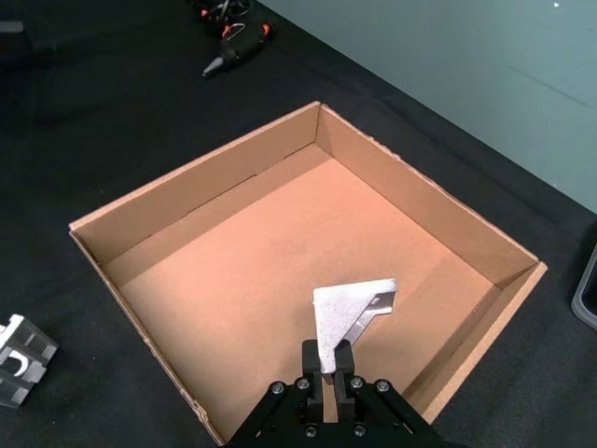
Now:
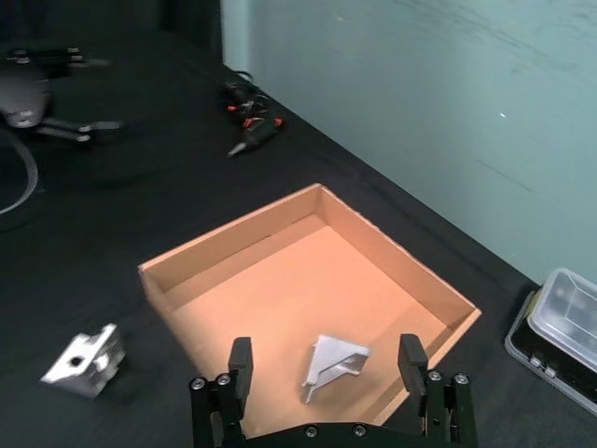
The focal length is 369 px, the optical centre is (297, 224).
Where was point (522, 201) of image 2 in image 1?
[574, 118]
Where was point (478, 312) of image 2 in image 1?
[543, 266]
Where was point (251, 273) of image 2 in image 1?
[231, 226]
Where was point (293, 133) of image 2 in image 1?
[286, 43]
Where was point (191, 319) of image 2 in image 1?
[150, 293]
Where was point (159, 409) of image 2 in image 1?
[103, 420]
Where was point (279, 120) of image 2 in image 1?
[266, 27]
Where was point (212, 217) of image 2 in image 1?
[181, 154]
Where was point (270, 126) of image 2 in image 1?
[256, 35]
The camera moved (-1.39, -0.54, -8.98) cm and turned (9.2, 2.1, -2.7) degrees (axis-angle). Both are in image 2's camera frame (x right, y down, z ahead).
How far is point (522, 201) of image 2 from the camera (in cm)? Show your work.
Match in image 1: (574, 118)
Lens distortion: small
Corrected for the turn = (574, 118) rotated by (-9.2, -2.1, 2.7) degrees = (549, 194)
Disparity in x = 549 - 522 = 27 px
Pixels from centre = 549 - 297 = 252 px
Depth = (focal length * move right - pixels from centre * move ahead) / disparity = (369 * (-1.39) - 252 * (-8.98)) / 27 = (-512.91 - (-2262.96)) / 27 = 1750.05 / 27 = 64.8 cm
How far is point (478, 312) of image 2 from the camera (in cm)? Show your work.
Match in image 1: (543, 266)
Lens distortion: small
Corrected for the turn = (543, 266) rotated by (-9.2, -2.1, 2.7) degrees = (528, 337)
Disparity in x = 528 - 478 = 50 px
Pixels from centre = 528 - 297 = 231 px
Depth = (focal length * move right - pixels from centre * move ahead) / disparity = (369 * (-1.39) - 231 * (-8.98)) / 50 = (-512.91 - (-2074.38)) / 50 = 1561.47 / 50 = 31.2 cm
